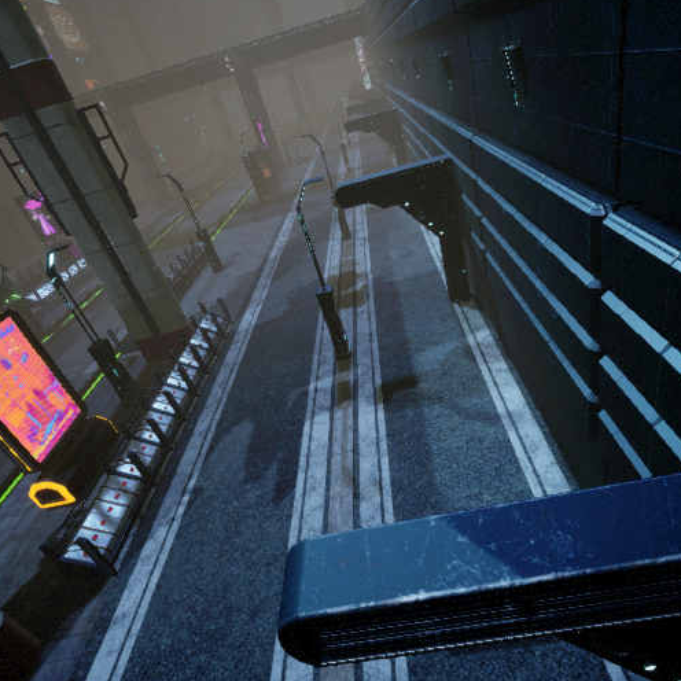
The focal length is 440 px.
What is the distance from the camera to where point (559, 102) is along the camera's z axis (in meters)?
5.33

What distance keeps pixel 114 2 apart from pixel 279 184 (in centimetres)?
6424

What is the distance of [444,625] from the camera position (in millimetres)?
3102

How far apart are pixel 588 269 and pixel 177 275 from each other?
23.4m

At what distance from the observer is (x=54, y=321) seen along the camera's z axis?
26.7m

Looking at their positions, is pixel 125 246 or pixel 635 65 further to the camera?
pixel 125 246

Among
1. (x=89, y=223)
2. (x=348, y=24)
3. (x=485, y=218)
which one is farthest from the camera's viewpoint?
(x=348, y=24)

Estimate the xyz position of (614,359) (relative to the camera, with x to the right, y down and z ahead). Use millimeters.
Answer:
(3244, 213, 5069)

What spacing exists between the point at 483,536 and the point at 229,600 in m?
7.33

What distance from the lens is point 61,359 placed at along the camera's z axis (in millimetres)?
23653

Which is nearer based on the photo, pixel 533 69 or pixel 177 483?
pixel 533 69

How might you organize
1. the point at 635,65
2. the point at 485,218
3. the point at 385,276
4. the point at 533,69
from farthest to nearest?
the point at 385,276 → the point at 485,218 → the point at 533,69 → the point at 635,65

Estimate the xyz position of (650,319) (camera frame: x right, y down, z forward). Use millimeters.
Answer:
(2982, -209, 4091)

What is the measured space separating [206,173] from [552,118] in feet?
217

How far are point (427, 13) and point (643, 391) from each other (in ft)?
37.2

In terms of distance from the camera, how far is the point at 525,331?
8.88 meters

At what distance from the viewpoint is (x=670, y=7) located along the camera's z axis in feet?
10.3

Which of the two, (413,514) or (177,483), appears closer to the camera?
(413,514)

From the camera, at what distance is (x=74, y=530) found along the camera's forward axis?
37.5ft

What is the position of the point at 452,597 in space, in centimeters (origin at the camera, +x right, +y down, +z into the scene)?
(72, 164, 286)

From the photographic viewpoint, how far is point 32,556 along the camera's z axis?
11113 mm

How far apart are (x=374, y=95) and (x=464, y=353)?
5103cm

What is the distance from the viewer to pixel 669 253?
3.63 m
